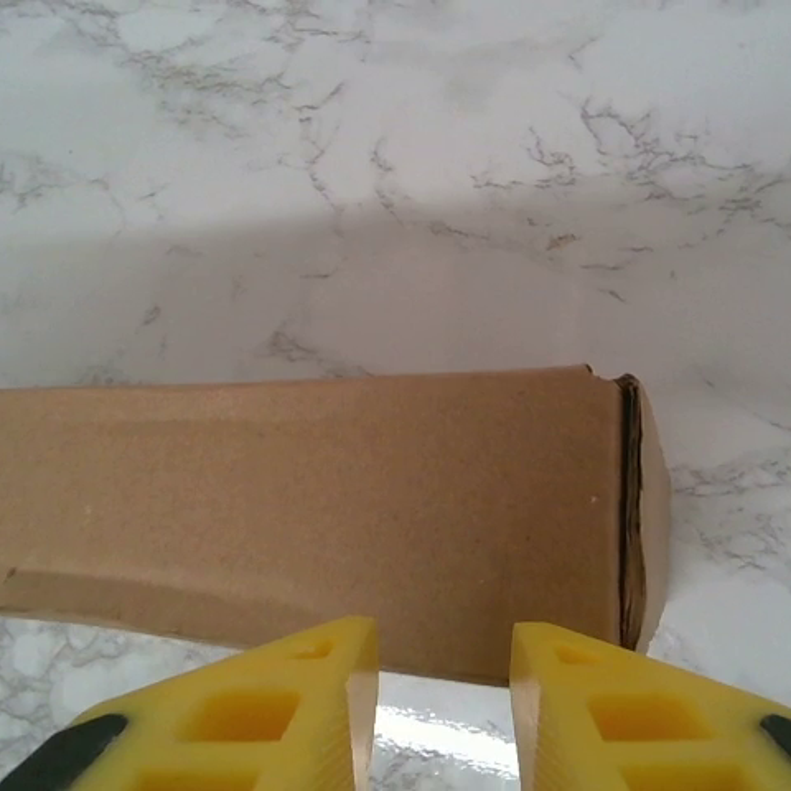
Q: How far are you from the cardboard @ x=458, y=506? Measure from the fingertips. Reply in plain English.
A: Distance from the claw tips to the cardboard @ x=458, y=506 is estimated at 0.03 m.
